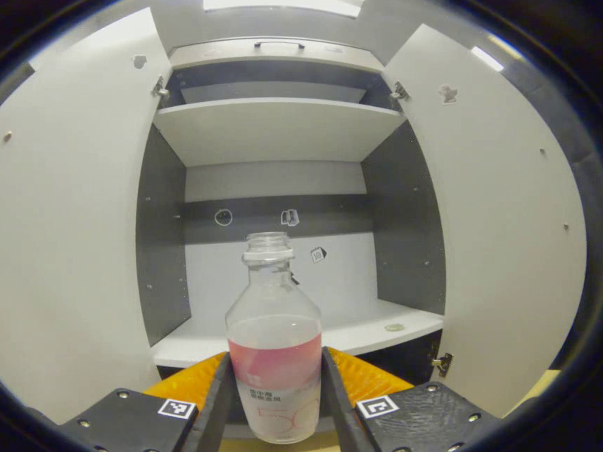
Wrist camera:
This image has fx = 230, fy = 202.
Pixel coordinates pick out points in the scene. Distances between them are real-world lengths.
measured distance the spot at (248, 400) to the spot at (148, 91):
47.3 cm
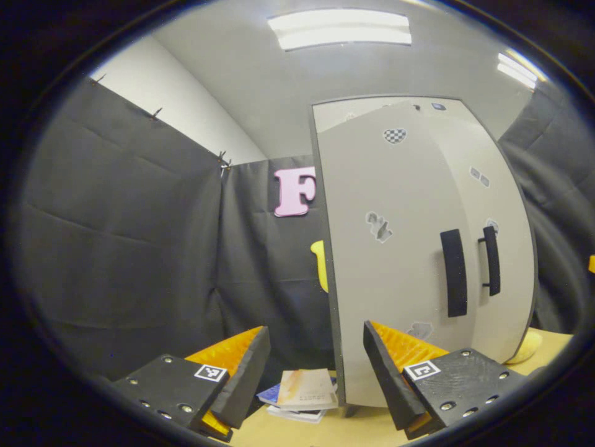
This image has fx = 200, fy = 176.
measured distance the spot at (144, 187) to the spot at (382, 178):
91.9 cm
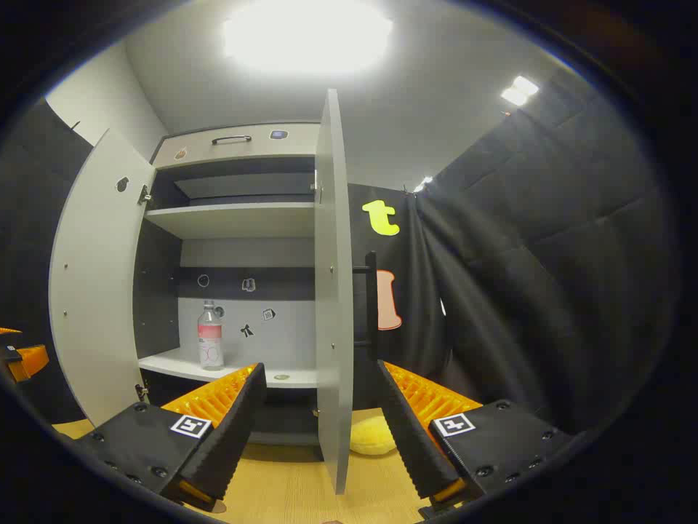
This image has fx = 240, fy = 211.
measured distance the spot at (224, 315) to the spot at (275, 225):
40.0 cm
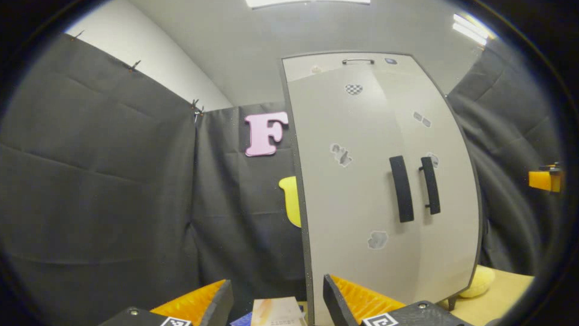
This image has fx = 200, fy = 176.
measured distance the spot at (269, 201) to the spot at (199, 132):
72.5 cm
